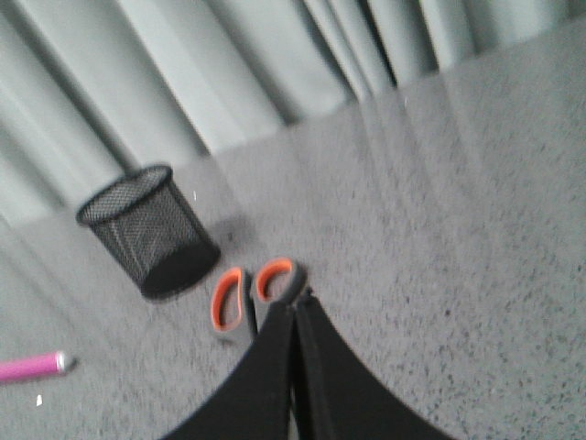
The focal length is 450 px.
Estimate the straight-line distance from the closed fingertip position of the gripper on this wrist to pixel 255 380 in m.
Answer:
0.042

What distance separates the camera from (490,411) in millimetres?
204

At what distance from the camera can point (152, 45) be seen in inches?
24.66

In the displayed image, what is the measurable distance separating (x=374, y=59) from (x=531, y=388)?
1.644 feet

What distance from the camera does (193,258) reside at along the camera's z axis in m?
0.402

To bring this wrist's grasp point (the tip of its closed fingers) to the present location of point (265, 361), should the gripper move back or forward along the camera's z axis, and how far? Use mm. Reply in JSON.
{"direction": "back", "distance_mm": 35}

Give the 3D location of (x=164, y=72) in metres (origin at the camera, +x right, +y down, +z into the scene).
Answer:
(-0.191, -0.199, 0.651)

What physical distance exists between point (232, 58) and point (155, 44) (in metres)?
0.106

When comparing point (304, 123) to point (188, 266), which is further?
point (304, 123)

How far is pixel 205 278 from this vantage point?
40.5 centimetres

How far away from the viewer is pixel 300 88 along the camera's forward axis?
67.5 centimetres

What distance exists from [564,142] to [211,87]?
456 mm

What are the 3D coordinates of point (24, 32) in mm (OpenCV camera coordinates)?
(-396, -258, 656)

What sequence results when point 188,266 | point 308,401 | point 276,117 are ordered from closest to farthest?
point 308,401, point 188,266, point 276,117

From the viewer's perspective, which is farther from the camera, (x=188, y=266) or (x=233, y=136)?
(x=233, y=136)

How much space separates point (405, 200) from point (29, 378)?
35.5 cm

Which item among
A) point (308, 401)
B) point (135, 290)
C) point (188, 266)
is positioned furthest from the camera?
point (135, 290)

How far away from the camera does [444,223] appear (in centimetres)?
32.6

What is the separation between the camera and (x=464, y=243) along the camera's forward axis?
299 millimetres

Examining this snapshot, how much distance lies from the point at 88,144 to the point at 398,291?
612mm

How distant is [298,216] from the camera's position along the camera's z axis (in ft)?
1.401

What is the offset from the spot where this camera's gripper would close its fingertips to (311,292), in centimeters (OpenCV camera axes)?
(1.0, 2.8, 20.7)

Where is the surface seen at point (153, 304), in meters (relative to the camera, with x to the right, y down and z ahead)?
(-0.128, 0.084, 0.404)

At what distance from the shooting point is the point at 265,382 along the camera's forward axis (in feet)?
0.246

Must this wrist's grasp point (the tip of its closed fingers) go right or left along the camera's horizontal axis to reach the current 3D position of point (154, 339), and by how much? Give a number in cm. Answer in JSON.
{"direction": "left", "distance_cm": 11.4}

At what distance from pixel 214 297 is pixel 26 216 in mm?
635

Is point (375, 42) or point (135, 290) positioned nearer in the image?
point (135, 290)
